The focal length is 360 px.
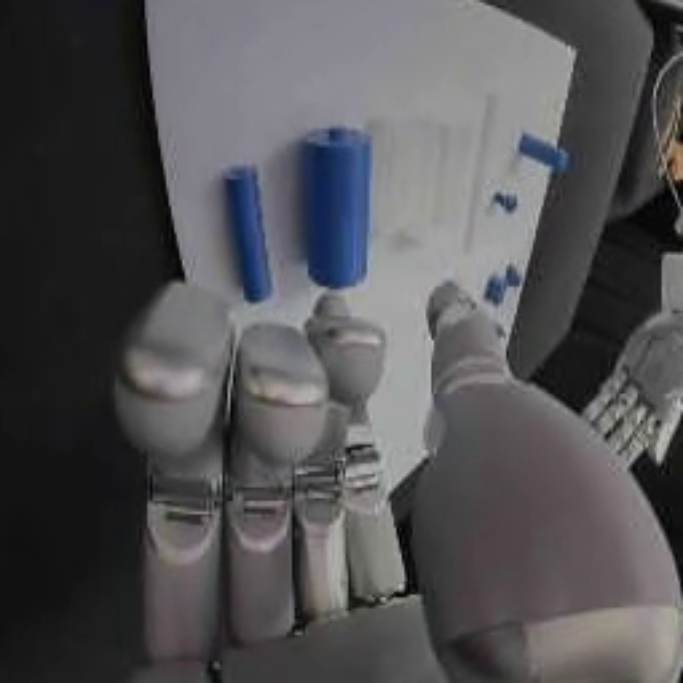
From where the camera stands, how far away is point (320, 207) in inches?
6.16

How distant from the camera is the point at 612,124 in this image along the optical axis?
1.381 feet

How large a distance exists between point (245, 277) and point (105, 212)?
62 mm

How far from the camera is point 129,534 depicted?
184 mm

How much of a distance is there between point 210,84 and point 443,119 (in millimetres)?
144

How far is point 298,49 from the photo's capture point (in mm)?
141

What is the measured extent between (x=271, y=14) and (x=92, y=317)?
0.12 metres

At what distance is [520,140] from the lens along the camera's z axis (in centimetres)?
26.3

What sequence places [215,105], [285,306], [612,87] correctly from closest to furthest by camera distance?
[215,105], [285,306], [612,87]

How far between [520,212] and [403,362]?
0.18 metres

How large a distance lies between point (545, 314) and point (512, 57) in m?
0.41

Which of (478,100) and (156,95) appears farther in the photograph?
(478,100)

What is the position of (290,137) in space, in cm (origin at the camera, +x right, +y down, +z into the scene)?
(-2.5, -7.5, 15.8)

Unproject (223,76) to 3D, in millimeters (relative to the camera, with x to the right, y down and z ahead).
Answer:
(-49, -84, 129)

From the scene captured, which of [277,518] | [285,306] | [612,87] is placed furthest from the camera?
[612,87]

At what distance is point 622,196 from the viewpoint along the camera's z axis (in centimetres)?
111.7

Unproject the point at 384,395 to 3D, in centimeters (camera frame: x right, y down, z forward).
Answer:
(3.5, 3.5, 28.9)

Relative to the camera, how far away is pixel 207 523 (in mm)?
78

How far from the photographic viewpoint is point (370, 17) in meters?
0.15

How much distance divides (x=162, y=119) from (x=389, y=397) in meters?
0.23

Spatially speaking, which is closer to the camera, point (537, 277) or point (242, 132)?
point (242, 132)

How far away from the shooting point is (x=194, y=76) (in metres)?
0.12

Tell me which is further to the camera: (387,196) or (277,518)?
(387,196)
